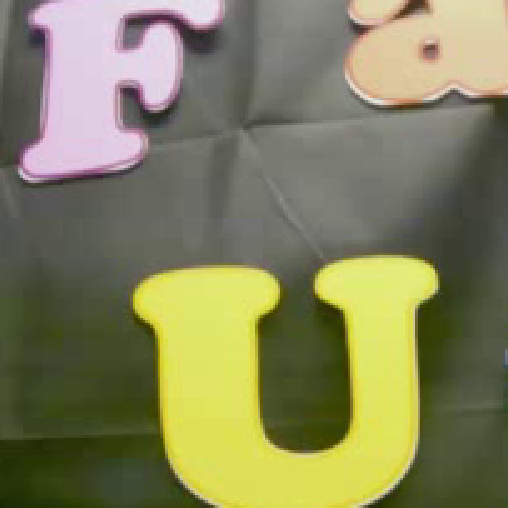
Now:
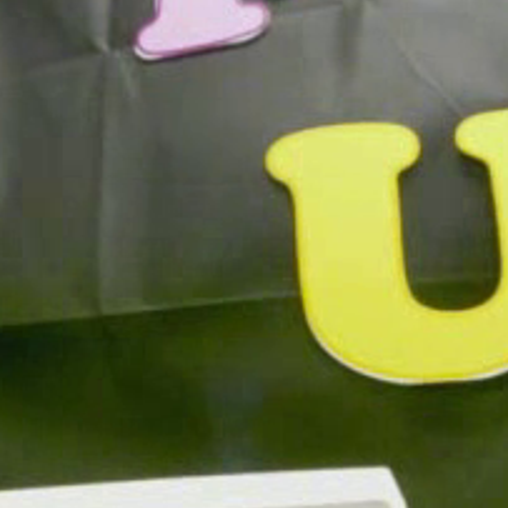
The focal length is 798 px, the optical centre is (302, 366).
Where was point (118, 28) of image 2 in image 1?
[4, 145]
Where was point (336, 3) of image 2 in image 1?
[213, 133]
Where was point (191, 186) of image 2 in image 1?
[66, 313]
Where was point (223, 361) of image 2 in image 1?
[90, 488]
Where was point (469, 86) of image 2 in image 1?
[334, 228]
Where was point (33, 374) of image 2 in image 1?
out of view
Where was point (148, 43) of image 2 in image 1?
[31, 165]
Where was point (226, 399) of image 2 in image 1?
out of view
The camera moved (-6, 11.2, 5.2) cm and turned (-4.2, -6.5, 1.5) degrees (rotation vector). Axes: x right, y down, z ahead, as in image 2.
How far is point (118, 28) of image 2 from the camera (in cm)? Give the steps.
In image 1: (4, 145)
Lens distortion: too large to triangulate
Depth by eye ≈ 101.0 cm
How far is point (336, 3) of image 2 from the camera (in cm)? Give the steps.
In image 1: (213, 133)
Lens distortion: too large to triangulate
Depth by eye ≈ 94.2 cm
